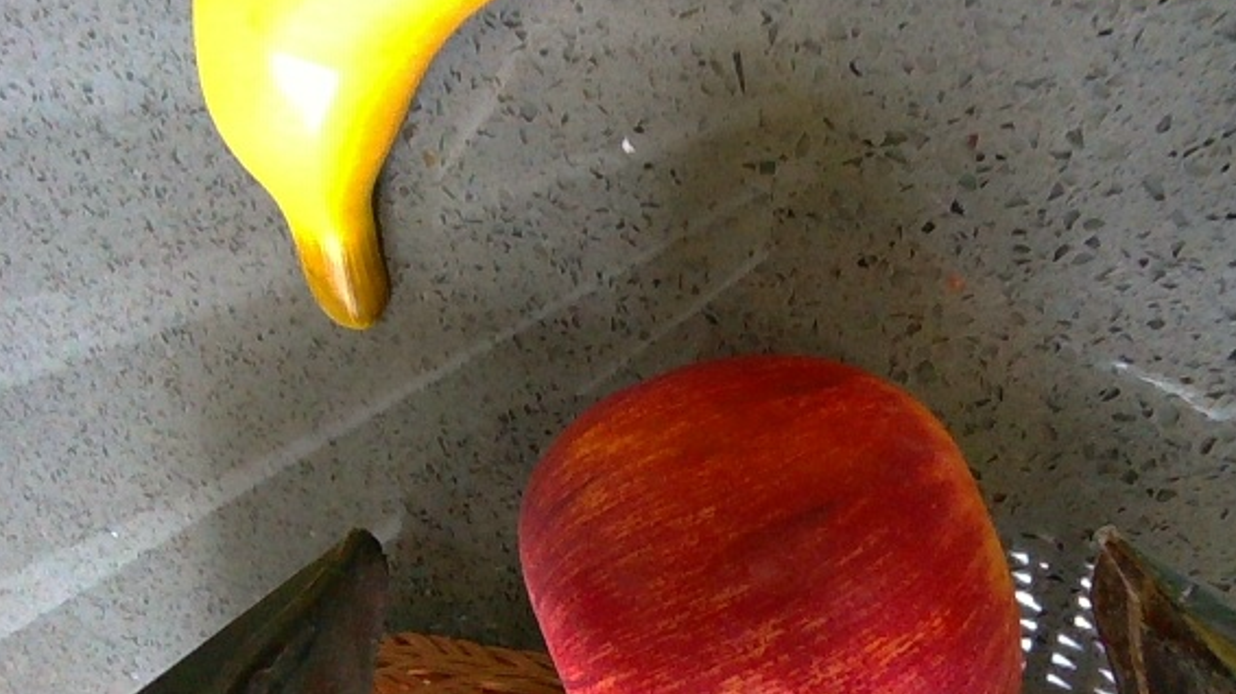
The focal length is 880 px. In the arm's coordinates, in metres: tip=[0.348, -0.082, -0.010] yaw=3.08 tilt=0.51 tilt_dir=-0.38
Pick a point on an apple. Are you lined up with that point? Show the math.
Apple: at (767, 575)
Where the gripper would land: (733, 556)
Error right in the image ≈ 0.003 m
Error up in the image ≈ -0.002 m
Image right, in the arm's axes = (cos(yaw), sin(yaw)) = (cos(3.08), sin(3.08)) = (-0.998, 0.062)
Image up, in the arm's axes = (-sin(yaw), cos(yaw)) = (-0.062, -0.998)
Move = error right · image right + error up · image up = 0.003 · (-0.998, 0.062) + (-0.002) · (-0.062, -0.998) = (-0.003, 0.002) m
Goal = tip + move = (0.348, -0.082) + (-0.003, 0.002) = (0.345, -0.080) m
Distance to move = √((-0.003)² + 0.002²) = 0.004 m
Lined up (within 0.02 m)? 0.004 < 0.02, so yes
